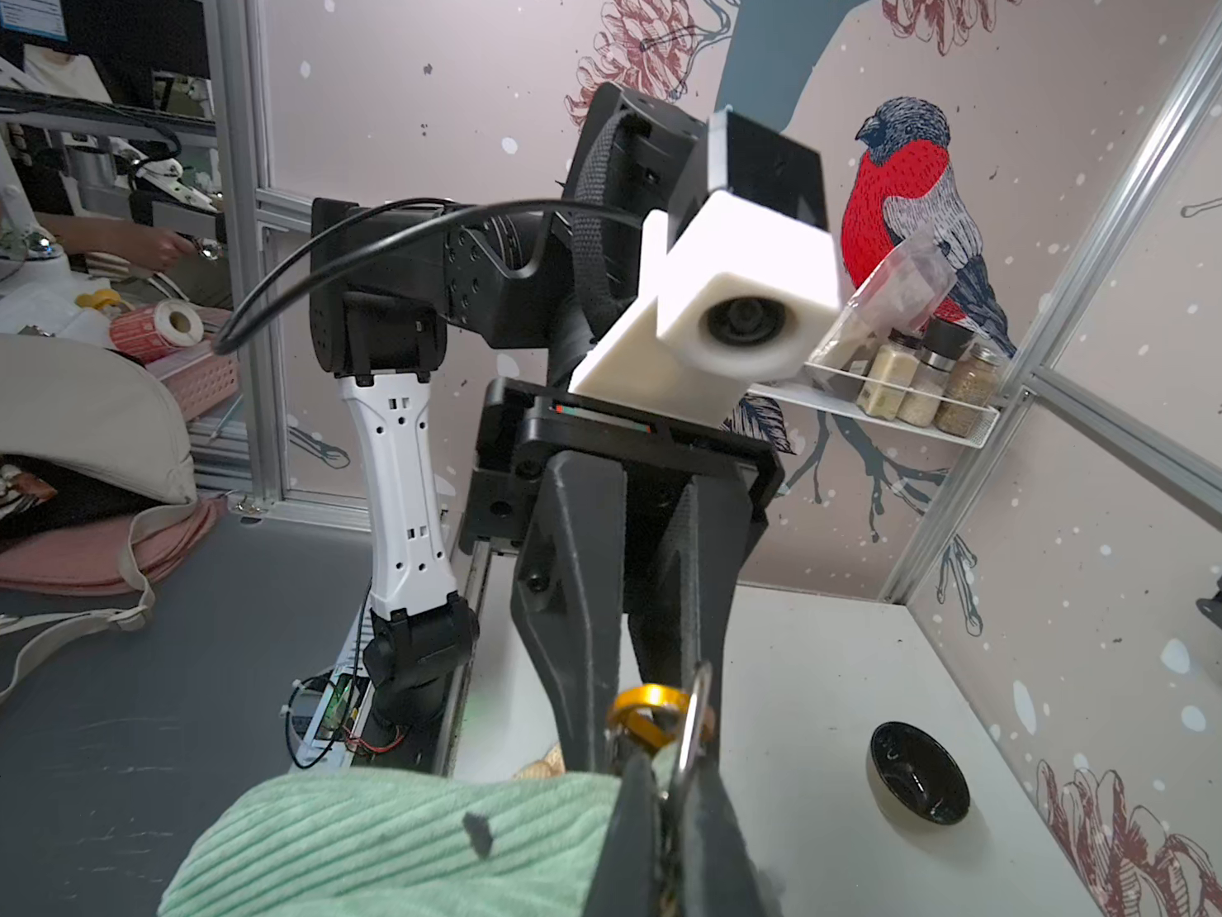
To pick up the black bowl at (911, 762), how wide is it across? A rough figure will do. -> The black bowl at (911, 762): about 8 centimeters.
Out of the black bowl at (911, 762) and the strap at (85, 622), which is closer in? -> The closer one is the strap.
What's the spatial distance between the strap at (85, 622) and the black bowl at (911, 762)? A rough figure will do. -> About 88 centimeters, straight-line.
